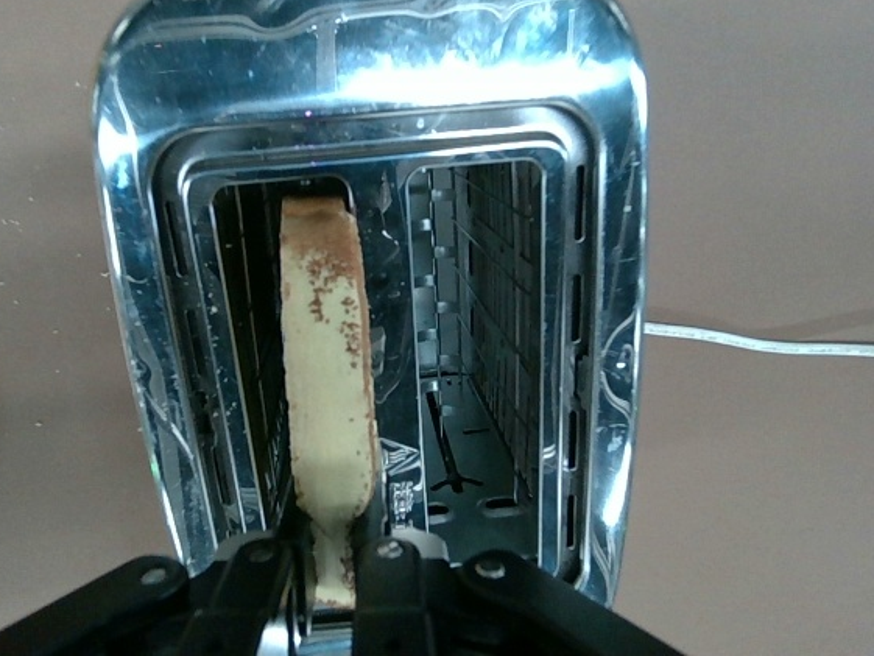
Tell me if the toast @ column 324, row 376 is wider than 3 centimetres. No.
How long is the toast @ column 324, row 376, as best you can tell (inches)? 3.9 inches.
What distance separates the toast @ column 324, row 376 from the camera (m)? 0.130 metres.
